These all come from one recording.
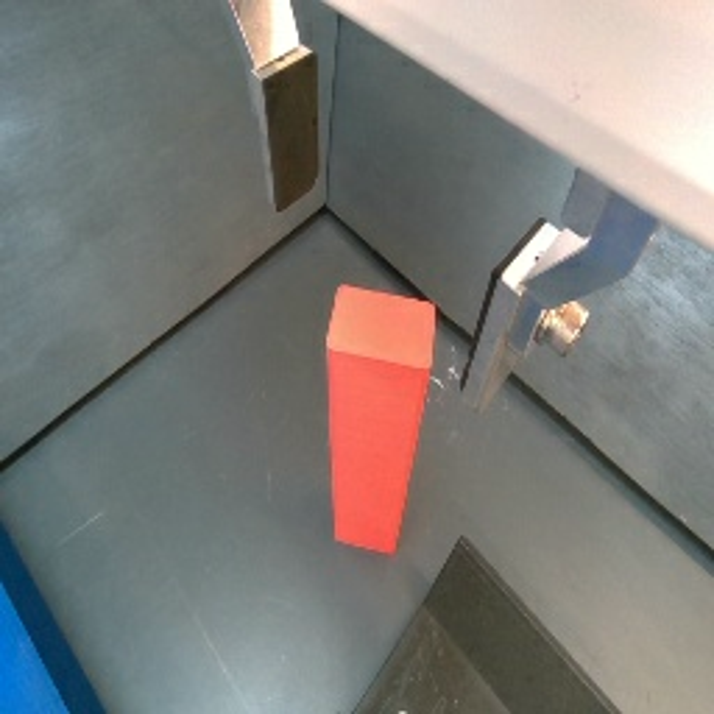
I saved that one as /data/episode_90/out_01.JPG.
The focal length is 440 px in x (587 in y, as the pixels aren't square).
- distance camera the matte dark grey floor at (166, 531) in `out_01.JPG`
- 28.6 centimeters
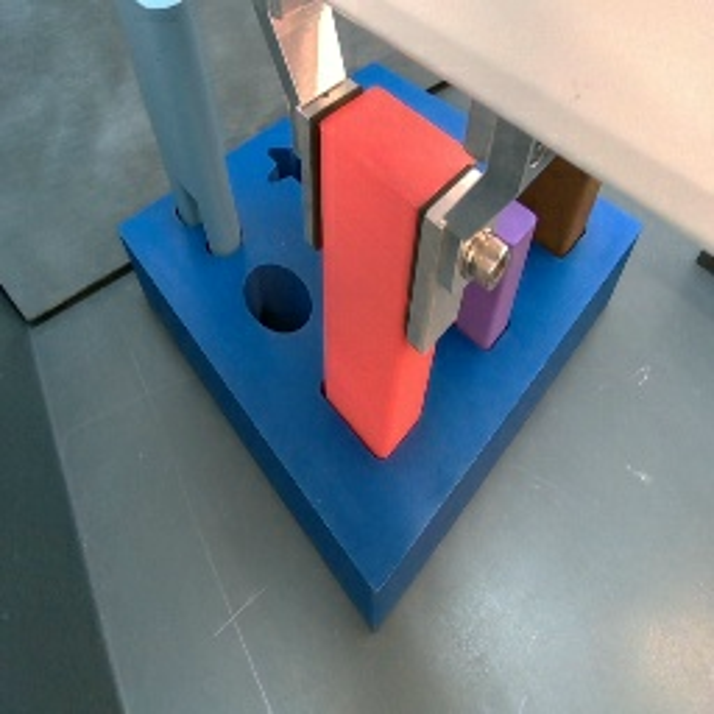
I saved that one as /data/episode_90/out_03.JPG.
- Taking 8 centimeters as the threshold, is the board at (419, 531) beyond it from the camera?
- yes
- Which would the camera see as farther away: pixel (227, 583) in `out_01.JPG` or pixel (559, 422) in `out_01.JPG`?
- pixel (559, 422) in `out_01.JPG`
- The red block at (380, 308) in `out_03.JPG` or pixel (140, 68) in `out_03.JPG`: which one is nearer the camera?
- the red block at (380, 308) in `out_03.JPG`
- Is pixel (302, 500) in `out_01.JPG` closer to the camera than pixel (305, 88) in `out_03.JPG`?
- no
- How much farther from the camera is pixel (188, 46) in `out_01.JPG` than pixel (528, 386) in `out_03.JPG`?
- 14.6 centimeters
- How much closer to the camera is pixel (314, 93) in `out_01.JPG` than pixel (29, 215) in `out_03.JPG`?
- 16.3 centimeters
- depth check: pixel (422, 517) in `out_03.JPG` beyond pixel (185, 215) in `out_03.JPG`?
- no
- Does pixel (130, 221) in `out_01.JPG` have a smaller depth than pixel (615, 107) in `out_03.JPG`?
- no
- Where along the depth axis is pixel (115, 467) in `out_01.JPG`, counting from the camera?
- 30.7 centimeters
